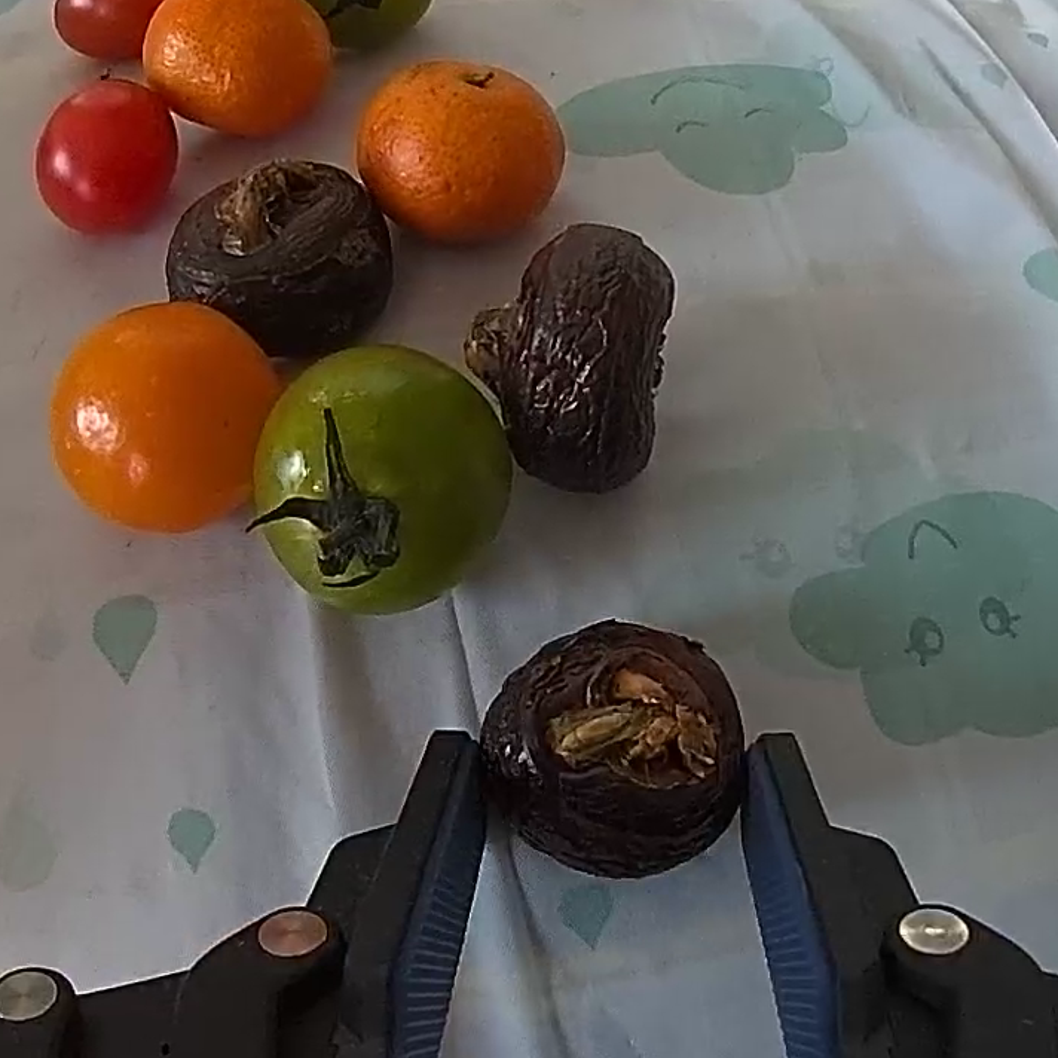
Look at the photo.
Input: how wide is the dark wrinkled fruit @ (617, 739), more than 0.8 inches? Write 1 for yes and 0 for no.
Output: 1
